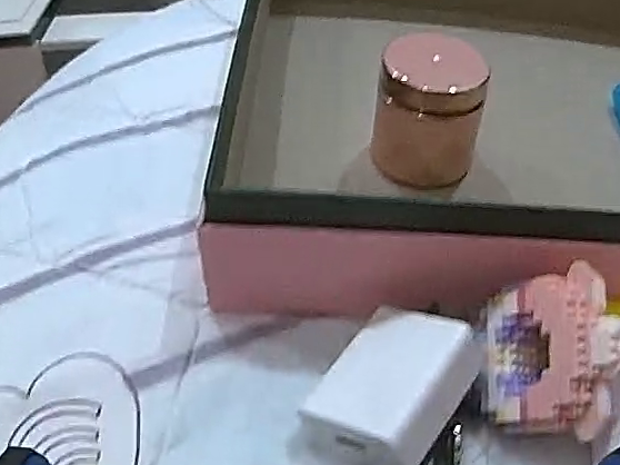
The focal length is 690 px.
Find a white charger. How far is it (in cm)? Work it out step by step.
Pixel: (392, 391)
Endpoints: (345, 458), (439, 317)
Size in the image = √((439 - 345)² + (458 - 317)²) = 169 px
Real size ≈ 5.5 cm
Distance = focal length · real size / size in the image = 690 · 5.5 / 169 = 22.5 cm
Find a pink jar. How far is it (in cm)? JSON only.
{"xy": [431, 124], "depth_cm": 27.2}
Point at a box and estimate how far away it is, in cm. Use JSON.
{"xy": [537, 268], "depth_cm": 23.3}
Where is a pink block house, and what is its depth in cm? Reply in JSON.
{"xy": [542, 357], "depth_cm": 22.2}
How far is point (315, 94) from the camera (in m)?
0.34
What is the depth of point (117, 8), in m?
1.01
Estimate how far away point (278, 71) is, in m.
0.35
